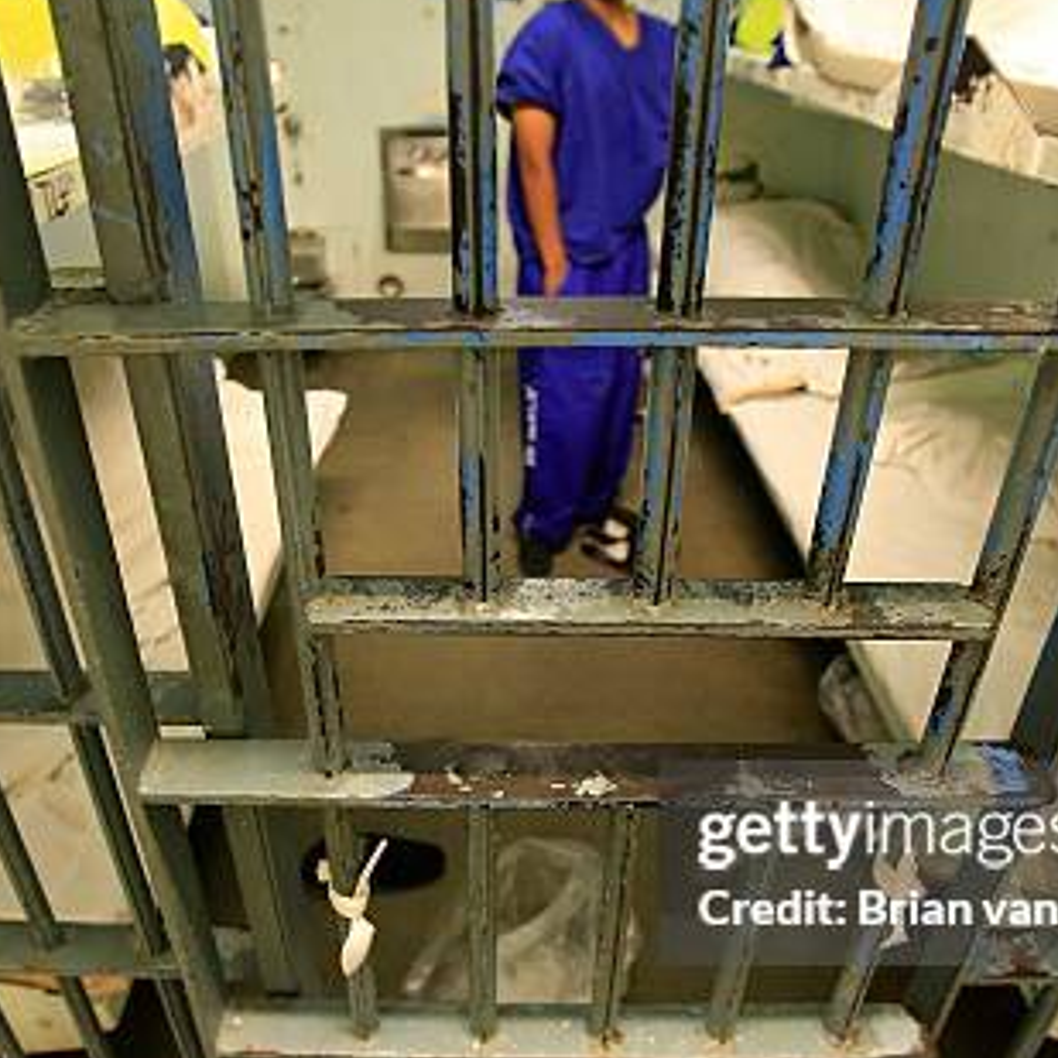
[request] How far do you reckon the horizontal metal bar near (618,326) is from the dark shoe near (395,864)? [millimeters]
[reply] 1241 mm
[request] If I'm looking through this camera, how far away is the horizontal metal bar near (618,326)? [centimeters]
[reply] 79.8 cm
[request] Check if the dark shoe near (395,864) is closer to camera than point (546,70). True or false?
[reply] true
